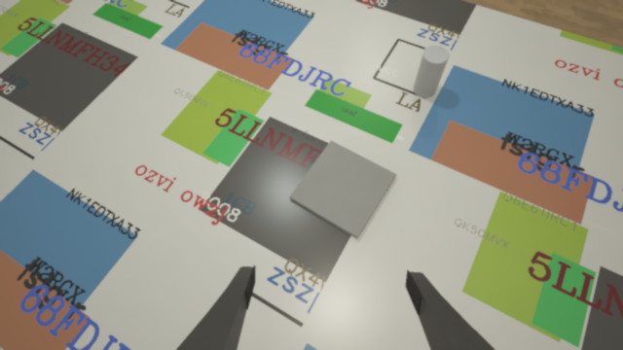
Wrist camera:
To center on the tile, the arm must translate right.
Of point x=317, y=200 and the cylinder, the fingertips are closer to point x=317, y=200.
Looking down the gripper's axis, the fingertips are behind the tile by 22 cm.
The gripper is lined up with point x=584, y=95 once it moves 30 cm to the right and 5 cm up.
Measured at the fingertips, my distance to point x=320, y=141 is 27 cm.
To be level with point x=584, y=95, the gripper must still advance 29 cm.
